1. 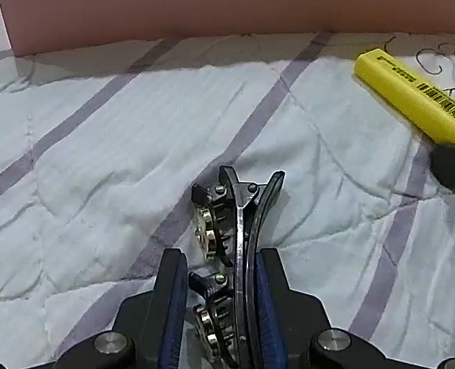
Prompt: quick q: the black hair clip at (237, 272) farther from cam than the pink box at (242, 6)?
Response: No

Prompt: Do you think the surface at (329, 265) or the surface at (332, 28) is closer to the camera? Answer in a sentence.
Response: It's the surface at (329, 265).

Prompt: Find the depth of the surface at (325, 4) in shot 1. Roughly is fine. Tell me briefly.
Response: 195 mm or so.

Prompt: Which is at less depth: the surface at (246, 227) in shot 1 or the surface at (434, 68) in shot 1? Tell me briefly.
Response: The surface at (246, 227) in shot 1, I think.

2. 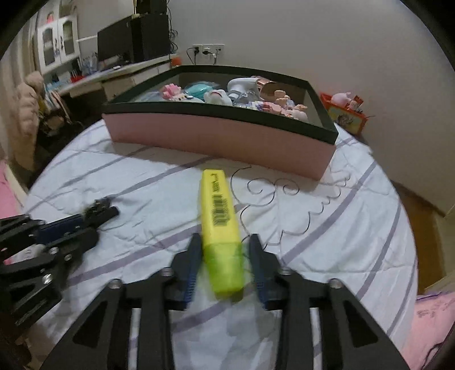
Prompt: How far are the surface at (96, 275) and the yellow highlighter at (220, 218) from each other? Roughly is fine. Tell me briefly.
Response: Just about 107 mm.

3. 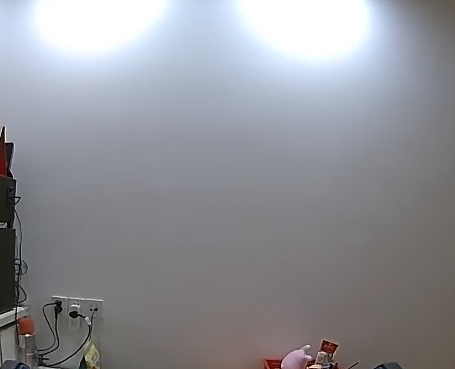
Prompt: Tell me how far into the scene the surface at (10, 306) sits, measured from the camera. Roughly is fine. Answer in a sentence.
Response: That's 1467 mm.

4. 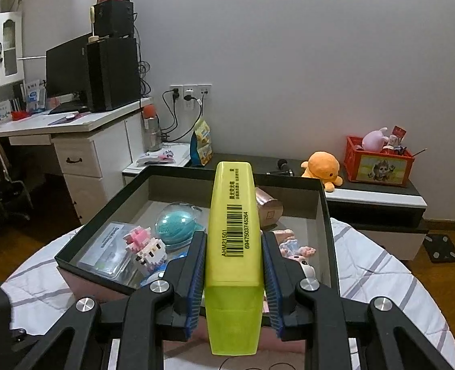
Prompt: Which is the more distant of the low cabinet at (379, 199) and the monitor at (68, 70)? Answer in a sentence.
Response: The monitor is farther.

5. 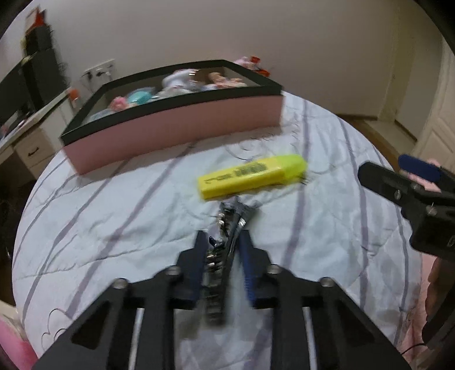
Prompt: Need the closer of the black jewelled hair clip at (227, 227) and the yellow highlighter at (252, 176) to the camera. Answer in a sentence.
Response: The black jewelled hair clip sits closer.

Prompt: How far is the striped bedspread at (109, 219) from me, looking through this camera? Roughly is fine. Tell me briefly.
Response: Around 130 mm.

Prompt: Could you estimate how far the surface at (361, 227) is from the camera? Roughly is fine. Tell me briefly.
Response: Maybe 124 mm.

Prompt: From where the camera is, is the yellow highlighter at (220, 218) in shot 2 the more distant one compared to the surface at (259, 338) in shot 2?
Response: Yes

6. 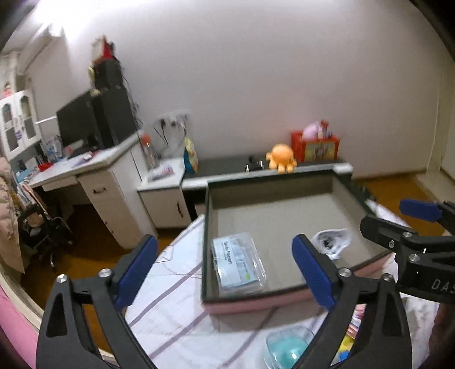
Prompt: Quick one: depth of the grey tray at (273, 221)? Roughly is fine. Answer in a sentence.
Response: It's about 304 mm away.

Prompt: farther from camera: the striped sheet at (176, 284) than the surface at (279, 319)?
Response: Yes

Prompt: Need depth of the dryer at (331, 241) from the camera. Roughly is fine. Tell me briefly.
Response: 202 mm from the camera.

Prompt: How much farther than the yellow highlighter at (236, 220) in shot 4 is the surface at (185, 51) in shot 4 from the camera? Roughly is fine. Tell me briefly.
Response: 1061 mm behind.

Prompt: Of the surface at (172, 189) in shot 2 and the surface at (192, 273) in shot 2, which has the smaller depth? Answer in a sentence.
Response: The surface at (192, 273) in shot 2 is closer.

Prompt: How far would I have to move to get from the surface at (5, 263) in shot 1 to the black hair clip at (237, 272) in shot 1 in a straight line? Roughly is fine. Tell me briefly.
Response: roughly 71 mm

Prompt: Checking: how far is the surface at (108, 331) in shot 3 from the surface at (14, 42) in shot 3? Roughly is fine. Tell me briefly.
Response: Roughly 1546 mm.

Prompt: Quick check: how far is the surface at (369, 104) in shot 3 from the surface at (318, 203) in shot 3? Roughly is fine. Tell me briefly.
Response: Around 572 mm, point to point.

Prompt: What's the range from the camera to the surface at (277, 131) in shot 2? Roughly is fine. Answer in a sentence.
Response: It's 142 mm away.

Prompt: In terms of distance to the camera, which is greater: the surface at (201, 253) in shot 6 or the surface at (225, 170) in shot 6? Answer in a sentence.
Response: That would be the surface at (225, 170) in shot 6.

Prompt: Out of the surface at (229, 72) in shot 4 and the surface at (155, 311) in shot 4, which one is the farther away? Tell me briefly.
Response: The surface at (229, 72) in shot 4.

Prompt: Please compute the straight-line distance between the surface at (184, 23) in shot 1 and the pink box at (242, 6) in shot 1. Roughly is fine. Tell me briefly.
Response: Looks like 29 mm.

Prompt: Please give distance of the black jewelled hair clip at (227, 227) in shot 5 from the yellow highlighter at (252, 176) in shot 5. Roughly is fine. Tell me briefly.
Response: About 51 mm apart.

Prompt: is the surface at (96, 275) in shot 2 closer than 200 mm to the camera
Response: Yes

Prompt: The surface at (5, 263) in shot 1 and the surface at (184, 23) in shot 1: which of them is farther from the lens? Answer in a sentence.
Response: The surface at (184, 23) in shot 1 lies farther out.

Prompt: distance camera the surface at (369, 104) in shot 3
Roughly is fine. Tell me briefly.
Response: Somewhere near 1846 mm.

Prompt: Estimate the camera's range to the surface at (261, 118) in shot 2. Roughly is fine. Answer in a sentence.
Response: Its depth is about 138 mm.

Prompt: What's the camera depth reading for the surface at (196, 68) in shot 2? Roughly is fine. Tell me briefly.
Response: About 303 mm from the camera.

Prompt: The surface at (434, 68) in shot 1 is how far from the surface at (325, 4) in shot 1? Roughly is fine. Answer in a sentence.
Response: It's about 68 mm.

